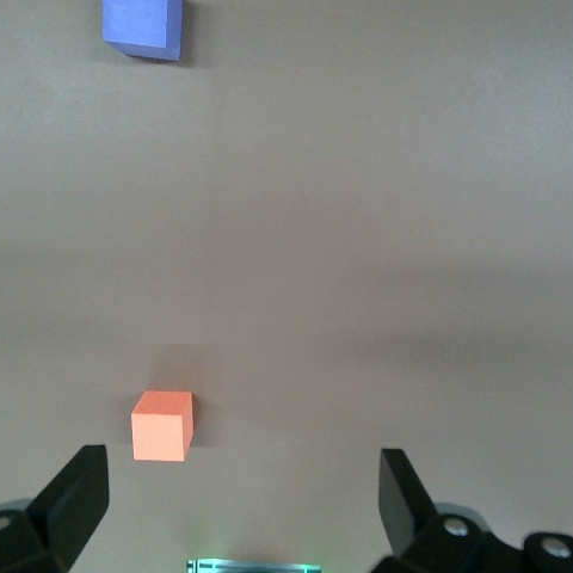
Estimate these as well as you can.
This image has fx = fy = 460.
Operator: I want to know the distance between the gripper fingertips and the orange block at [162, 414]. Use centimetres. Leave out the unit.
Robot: 40.6
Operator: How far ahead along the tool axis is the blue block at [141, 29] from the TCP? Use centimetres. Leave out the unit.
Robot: 29.6
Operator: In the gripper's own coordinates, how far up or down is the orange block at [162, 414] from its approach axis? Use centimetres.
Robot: down 13.1
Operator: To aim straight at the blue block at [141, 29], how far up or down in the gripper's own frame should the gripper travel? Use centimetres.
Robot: up 26.8
